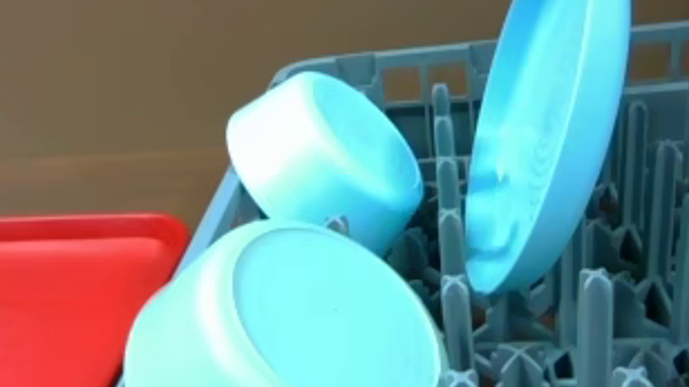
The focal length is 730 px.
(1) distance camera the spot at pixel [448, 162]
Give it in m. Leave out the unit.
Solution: 0.477
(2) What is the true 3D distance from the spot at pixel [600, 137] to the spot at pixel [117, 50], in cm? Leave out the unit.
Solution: 47.4
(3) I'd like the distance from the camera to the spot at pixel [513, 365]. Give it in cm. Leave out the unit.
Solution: 33.1
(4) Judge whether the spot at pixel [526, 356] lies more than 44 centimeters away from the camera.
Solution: nope
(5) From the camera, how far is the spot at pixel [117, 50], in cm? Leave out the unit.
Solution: 62.8
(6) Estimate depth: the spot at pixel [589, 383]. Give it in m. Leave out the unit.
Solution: 0.302
